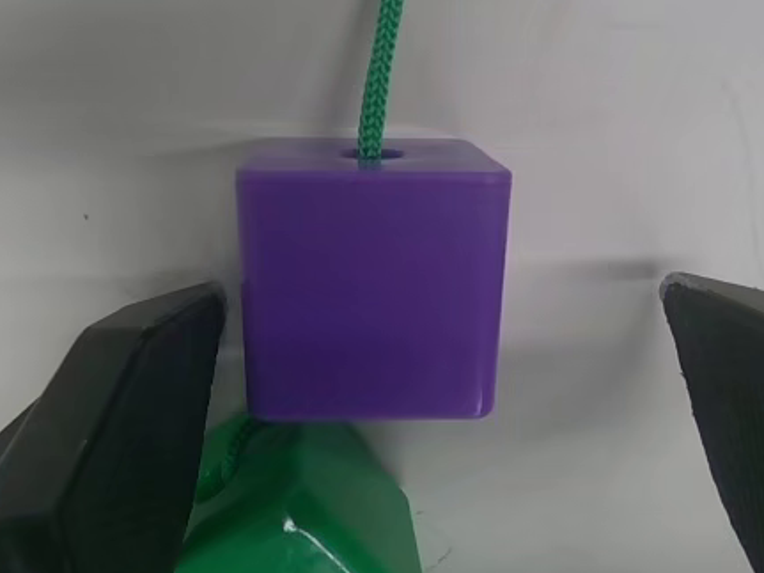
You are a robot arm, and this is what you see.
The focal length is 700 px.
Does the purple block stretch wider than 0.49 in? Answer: Yes
